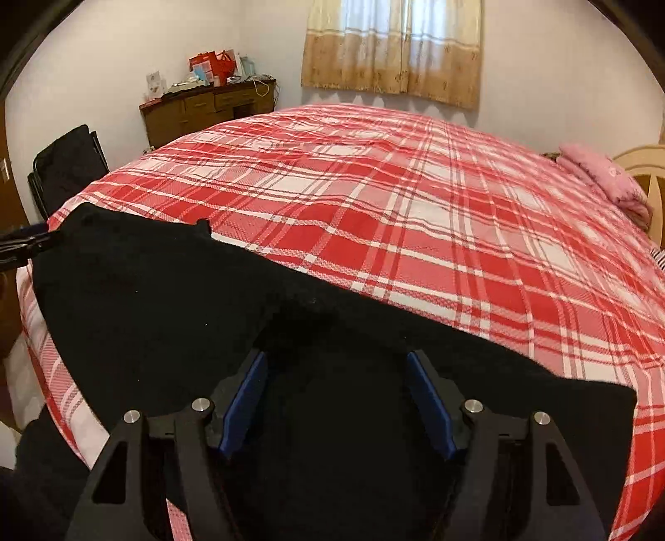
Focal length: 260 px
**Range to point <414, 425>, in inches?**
3.9 in

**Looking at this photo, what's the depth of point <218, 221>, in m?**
0.222 m

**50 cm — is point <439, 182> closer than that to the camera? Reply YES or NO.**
YES

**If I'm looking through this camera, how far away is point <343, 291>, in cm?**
14.6 cm

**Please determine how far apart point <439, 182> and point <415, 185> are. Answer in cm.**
4.9 cm

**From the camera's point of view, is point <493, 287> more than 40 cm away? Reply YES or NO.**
NO

